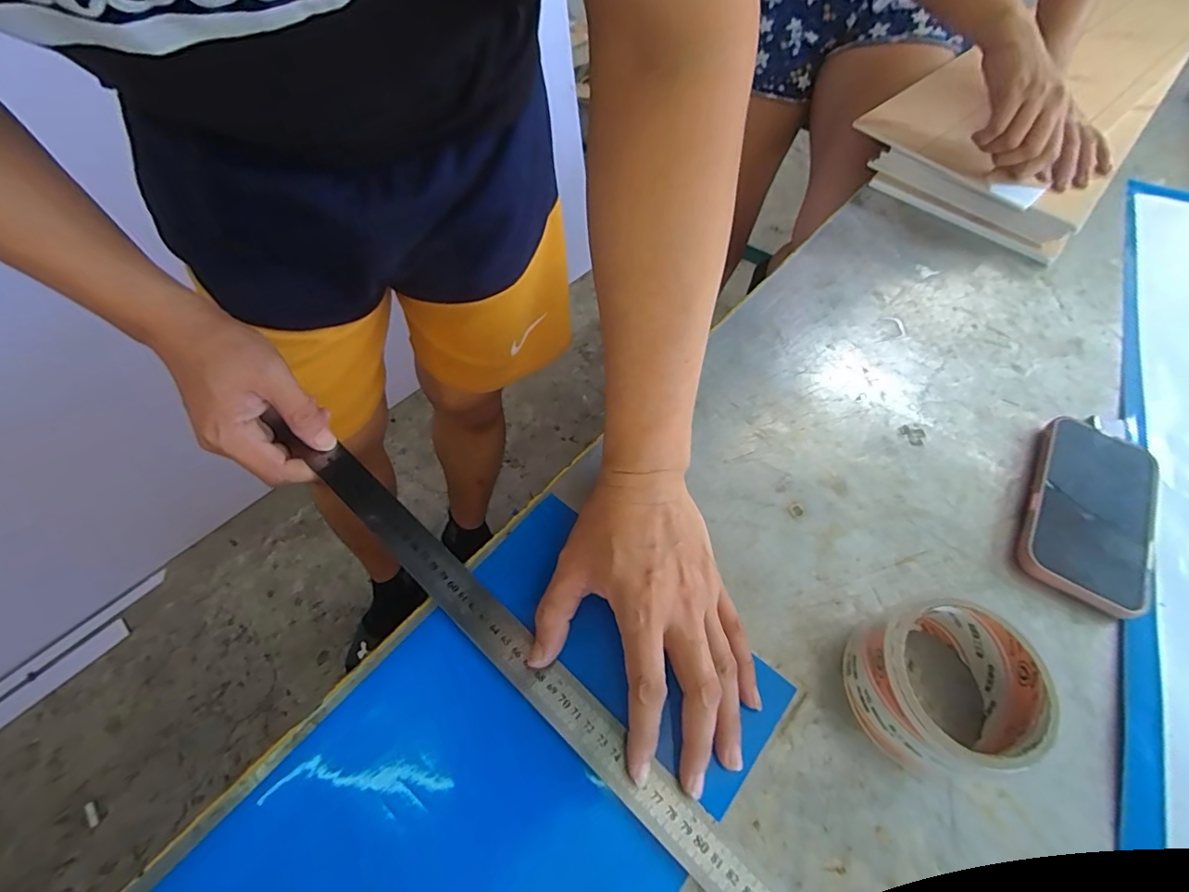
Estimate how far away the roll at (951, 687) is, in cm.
30.0
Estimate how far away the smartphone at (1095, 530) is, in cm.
38.7
